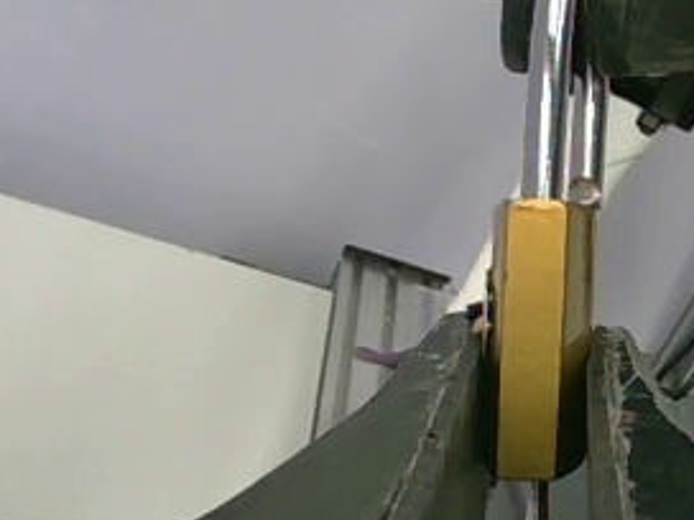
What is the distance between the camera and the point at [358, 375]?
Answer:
Maybe 82.5 centimeters.
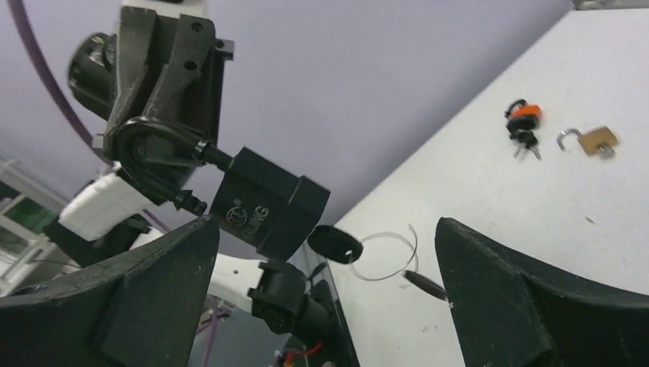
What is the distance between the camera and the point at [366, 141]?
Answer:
Maybe 79.9 centimeters.
